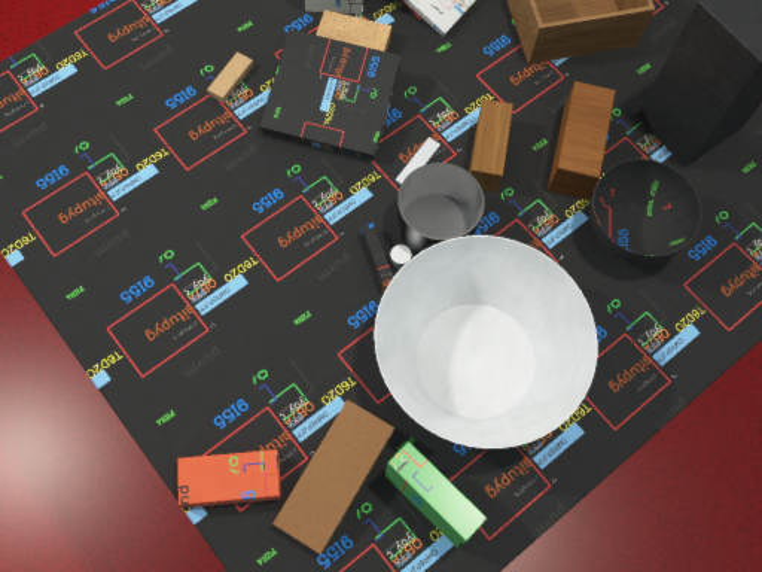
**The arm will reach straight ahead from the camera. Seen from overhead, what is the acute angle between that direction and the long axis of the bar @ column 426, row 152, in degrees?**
31

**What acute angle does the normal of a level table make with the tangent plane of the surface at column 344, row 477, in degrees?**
80

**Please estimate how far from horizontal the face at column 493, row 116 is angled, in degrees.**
0

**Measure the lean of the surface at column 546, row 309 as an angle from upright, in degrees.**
32

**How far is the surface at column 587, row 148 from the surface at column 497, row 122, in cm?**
11.5

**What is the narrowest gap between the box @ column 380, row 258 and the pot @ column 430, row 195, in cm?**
2.8

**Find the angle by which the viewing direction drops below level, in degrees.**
68

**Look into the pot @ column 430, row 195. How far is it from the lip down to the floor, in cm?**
6.6

